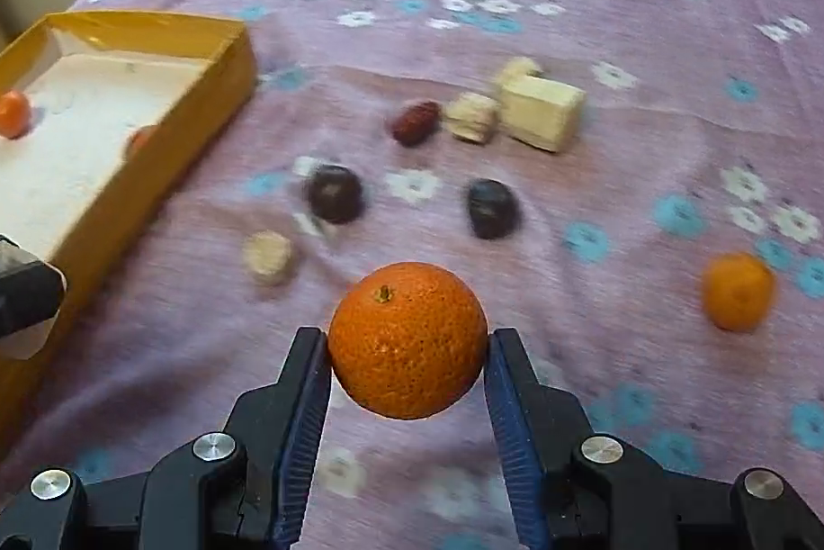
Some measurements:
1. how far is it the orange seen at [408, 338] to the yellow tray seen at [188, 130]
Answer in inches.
~8.9 inches
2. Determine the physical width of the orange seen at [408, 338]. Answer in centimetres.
~3.4 centimetres
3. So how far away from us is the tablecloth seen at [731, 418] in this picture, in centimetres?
~17.1 centimetres
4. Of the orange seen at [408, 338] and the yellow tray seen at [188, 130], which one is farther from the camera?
the yellow tray
